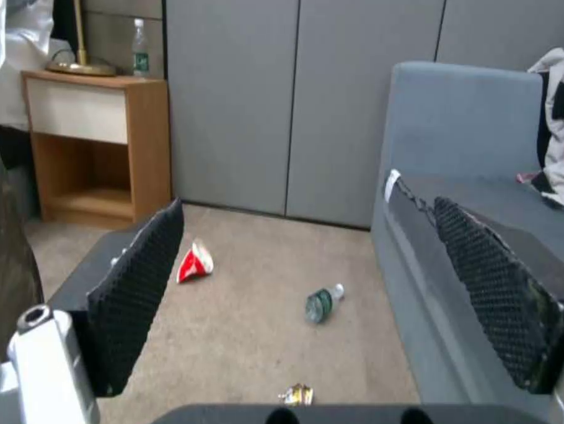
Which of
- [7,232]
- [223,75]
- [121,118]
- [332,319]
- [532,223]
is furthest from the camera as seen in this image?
[223,75]

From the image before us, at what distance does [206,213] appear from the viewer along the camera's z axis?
1.37 metres

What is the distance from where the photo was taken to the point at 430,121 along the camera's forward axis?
1086 millimetres

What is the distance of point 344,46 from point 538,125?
0.73 meters

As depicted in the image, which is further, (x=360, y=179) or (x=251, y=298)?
(x=360, y=179)

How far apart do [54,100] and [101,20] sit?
0.41 metres

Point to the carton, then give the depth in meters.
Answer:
[195, 261], 0.968 meters

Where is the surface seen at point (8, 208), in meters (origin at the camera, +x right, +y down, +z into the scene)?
(-0.178, -0.002, 0.197)

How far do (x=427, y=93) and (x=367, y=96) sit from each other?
0.784 ft

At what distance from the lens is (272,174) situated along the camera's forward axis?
4.508 ft

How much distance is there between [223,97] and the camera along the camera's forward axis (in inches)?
51.94

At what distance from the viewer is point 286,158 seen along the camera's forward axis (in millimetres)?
1350

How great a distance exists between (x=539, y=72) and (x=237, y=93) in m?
1.15

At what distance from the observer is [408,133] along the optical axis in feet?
3.63

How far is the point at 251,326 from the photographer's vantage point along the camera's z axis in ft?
2.73

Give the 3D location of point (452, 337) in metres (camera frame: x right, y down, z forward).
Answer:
(0.304, 0.168, 0.528)

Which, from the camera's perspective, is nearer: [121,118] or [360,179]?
[121,118]

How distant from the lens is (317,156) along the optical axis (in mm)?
1331
